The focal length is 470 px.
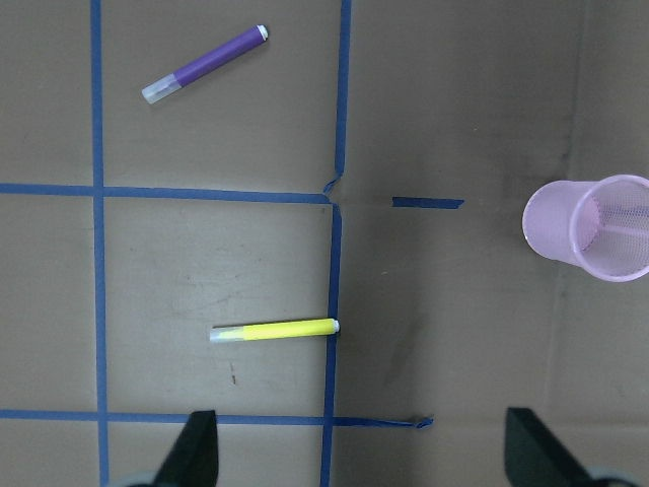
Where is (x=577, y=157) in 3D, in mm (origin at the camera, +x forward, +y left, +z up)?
(482, -256, 88)

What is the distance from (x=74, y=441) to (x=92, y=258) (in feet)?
0.663

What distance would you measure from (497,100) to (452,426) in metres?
0.349

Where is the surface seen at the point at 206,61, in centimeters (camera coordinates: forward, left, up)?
(45.2, 11.8, 17.5)

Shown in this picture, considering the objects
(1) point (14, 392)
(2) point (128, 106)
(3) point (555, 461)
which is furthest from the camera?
(1) point (14, 392)

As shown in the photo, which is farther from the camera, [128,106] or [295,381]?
[295,381]

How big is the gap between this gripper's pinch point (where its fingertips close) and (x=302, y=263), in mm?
330

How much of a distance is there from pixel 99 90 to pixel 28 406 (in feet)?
1.108

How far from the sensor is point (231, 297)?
48.8 cm

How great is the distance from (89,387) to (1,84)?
316 mm

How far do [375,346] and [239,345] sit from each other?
0.472 feet

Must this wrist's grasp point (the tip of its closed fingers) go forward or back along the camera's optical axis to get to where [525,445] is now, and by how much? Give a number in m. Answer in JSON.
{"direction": "back", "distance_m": 0.030}

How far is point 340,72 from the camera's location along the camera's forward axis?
0.464 m

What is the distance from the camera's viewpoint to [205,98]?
1.520 feet

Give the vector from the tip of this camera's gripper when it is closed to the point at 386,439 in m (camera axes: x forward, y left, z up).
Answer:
(0.353, -0.052, -0.157)

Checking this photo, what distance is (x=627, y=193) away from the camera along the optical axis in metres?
0.417

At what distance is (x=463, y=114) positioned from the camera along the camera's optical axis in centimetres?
47.3

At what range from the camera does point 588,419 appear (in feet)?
1.702

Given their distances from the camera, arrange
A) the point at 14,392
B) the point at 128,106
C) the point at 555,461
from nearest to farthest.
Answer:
the point at 555,461 < the point at 128,106 < the point at 14,392

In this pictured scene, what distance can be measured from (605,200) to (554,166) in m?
0.059

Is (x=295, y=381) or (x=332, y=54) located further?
(x=295, y=381)

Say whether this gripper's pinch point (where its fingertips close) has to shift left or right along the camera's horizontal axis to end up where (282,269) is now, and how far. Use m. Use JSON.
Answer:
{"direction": "left", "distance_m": 0.060}

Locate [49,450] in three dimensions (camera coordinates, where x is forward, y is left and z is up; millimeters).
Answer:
(502, 301, -224)

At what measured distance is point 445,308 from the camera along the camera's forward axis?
0.497 meters

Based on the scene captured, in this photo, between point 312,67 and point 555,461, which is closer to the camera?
point 555,461

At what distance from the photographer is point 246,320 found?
1.614 feet

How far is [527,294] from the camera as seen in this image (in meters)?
0.498
